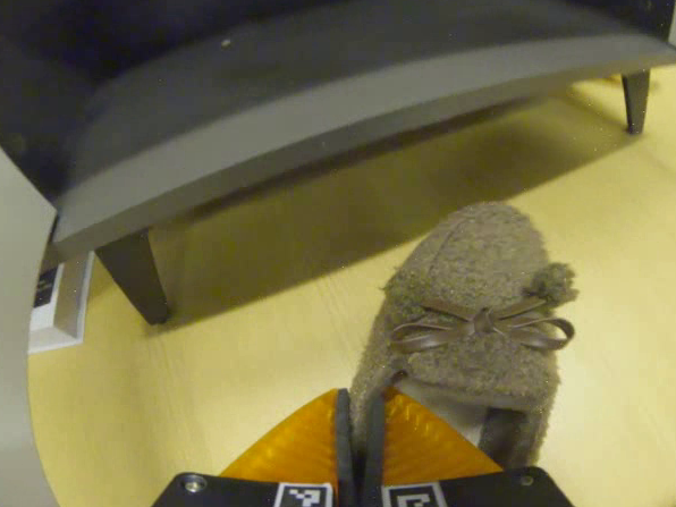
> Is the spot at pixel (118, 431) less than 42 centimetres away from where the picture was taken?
yep
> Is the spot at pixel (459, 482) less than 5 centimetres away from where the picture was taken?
nope
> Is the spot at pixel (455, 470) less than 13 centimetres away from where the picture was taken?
yep
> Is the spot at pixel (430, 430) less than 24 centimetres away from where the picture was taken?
yep
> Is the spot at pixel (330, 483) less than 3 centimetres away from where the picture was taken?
nope
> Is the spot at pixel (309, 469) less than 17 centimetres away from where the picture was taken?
yep
